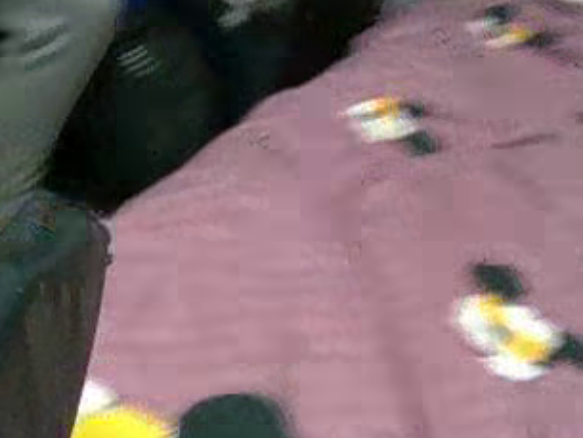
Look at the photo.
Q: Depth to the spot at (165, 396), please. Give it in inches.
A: 20.8 in
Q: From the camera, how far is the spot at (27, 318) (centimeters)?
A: 7.3 cm
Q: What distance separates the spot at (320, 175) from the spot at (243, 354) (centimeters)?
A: 28.2 cm
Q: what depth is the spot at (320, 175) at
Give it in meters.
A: 0.808 m
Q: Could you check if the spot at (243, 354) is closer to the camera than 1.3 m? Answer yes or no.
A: Yes
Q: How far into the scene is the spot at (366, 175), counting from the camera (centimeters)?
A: 82.4 cm
